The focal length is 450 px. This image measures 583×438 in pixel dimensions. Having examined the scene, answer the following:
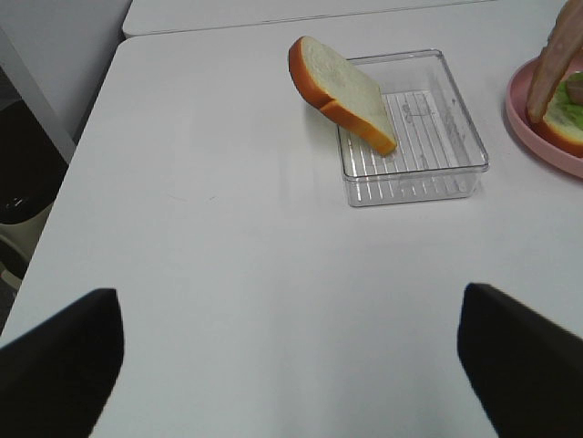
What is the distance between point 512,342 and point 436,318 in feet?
0.937

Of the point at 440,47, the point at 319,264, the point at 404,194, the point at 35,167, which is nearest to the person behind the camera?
the point at 319,264

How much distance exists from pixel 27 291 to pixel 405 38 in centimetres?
54.6

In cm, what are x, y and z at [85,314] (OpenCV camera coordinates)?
(-4.5, 2.6, 10.0)

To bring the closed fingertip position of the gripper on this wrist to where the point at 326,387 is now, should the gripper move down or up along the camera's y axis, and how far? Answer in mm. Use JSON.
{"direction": "down", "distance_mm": 109}

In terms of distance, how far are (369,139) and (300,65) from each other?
4.13 inches

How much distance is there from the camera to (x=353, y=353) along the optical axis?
0.352m

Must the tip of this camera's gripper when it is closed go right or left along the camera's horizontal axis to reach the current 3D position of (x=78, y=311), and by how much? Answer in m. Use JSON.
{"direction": "left", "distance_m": 0.047}

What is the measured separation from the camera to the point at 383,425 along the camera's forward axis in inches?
12.50

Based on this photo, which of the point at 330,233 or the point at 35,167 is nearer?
the point at 330,233

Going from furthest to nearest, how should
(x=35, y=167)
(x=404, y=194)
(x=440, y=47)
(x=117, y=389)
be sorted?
(x=35, y=167)
(x=440, y=47)
(x=404, y=194)
(x=117, y=389)

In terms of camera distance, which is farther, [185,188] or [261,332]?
[185,188]

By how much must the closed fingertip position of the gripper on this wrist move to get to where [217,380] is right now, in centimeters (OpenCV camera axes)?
(-5.6, 10.8, 22.8)

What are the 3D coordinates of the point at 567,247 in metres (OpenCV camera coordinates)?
(0.244, 0.043, 0.398)

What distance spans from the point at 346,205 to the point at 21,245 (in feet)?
2.331

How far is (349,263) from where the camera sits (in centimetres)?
40.6

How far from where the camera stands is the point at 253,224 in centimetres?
44.4

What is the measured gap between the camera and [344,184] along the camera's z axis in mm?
465

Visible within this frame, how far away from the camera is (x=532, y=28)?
61.4 cm

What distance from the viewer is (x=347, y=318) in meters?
0.372

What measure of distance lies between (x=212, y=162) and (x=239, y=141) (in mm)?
43

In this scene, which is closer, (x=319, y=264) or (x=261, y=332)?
(x=261, y=332)

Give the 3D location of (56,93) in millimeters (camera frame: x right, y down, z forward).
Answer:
(-285, -129, 555)

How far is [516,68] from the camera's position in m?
0.565

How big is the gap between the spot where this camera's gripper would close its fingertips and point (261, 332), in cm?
26.3

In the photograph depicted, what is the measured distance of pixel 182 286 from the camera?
406 millimetres

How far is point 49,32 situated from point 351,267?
0.450 meters
